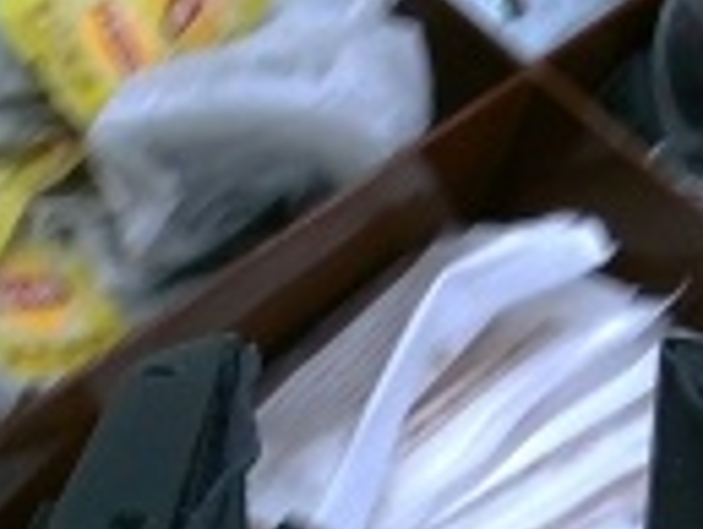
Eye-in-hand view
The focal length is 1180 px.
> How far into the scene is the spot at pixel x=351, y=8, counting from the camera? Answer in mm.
187
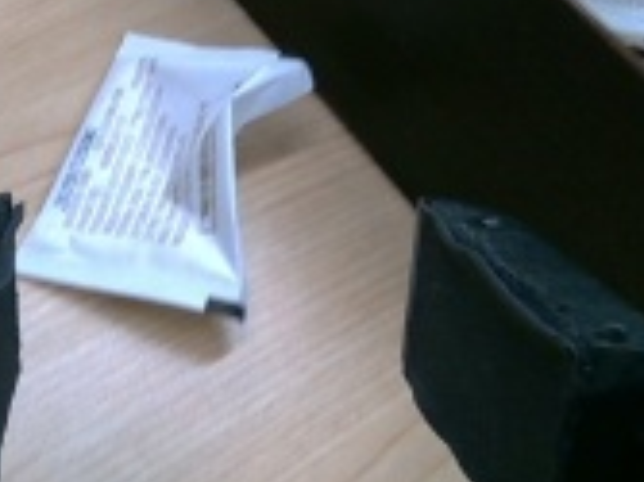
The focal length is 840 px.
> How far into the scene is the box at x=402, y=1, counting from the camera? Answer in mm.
171
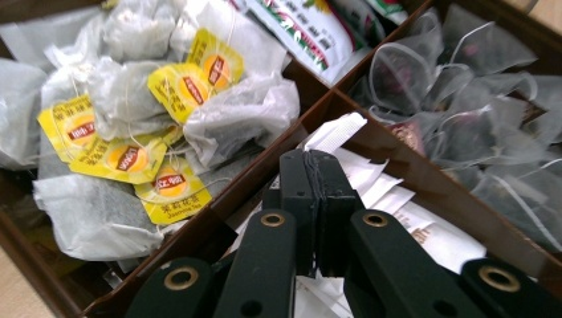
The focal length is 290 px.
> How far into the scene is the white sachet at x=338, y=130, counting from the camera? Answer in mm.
108
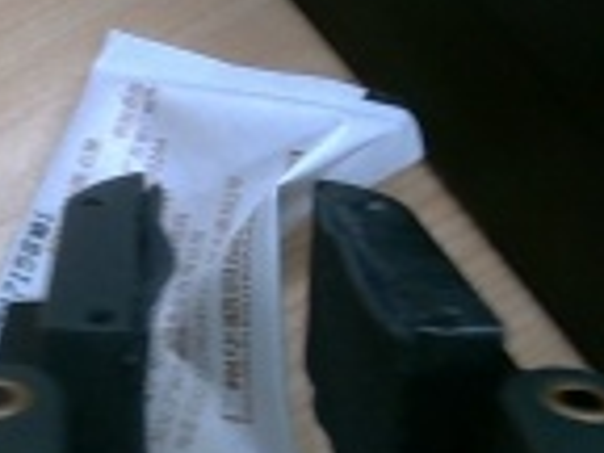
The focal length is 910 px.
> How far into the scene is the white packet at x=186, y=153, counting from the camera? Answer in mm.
101
